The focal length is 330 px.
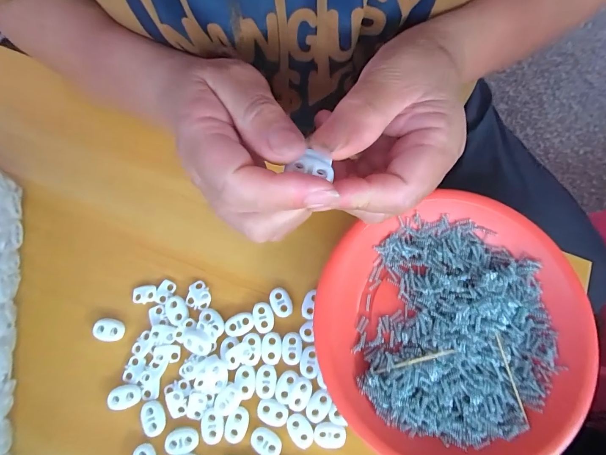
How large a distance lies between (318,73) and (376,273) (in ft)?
0.498

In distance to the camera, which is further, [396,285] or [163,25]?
[396,285]

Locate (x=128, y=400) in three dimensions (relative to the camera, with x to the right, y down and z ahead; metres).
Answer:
(-0.123, 0.123, 0.234)

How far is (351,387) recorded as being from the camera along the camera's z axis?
22.9 centimetres

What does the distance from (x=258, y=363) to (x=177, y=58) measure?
0.210 m

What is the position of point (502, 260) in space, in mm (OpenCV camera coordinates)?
(156, 26, 261)

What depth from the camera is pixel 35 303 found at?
251 millimetres

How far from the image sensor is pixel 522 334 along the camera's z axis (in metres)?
0.248

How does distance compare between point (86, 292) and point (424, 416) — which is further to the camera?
point (86, 292)

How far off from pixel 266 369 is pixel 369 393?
75 mm

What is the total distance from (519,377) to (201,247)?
256 mm

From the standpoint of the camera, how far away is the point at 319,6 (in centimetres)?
18.3

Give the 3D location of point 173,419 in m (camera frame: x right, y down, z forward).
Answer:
(-0.092, 0.136, 0.236)

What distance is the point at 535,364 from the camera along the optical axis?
0.792 feet

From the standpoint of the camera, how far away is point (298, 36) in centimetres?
19.9

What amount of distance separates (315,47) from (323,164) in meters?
0.095

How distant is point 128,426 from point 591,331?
33.3cm

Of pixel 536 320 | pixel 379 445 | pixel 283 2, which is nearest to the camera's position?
pixel 283 2

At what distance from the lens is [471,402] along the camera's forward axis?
0.232m

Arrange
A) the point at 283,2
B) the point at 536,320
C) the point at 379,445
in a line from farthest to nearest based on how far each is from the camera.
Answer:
1. the point at 536,320
2. the point at 379,445
3. the point at 283,2

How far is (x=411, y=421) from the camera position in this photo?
22.8 cm

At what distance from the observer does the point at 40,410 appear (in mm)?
235

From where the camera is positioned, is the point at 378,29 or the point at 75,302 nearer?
the point at 378,29
